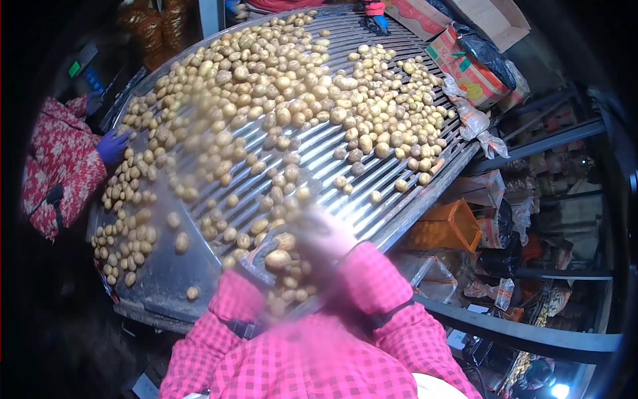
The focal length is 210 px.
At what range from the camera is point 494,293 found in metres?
1.214

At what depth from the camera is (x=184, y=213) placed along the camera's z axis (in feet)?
1.486

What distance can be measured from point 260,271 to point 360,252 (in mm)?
199

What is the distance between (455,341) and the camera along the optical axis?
1.078 m

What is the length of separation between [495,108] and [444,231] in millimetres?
922

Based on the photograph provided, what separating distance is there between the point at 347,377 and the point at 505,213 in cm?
181.2

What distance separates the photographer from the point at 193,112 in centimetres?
45.7

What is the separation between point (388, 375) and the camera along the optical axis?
0.163m

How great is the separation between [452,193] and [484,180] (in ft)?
0.981

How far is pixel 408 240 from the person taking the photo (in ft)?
4.578

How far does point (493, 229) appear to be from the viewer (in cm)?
128.6

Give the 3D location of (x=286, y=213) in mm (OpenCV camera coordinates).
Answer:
(-116, -22, 505)

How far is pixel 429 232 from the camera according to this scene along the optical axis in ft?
4.428

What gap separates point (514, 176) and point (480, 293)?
1520mm

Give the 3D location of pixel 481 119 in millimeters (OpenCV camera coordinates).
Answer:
(672, -462, 655)

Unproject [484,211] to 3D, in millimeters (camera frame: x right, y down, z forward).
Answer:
(1314, -91, 1418)

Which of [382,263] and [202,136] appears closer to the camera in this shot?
[382,263]

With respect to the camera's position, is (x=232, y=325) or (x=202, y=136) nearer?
(x=232, y=325)

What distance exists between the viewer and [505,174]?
70.83 inches

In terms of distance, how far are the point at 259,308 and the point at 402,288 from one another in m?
0.291
